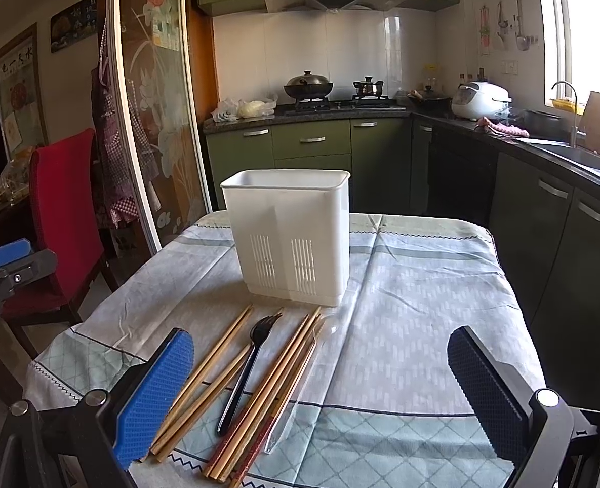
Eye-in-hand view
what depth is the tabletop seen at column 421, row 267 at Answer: approx. 43.6 centimetres
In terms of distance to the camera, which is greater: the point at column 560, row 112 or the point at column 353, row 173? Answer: the point at column 353, row 173
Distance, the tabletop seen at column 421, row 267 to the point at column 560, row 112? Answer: approx. 141.9 centimetres
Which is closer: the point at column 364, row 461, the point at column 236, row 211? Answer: the point at column 364, row 461
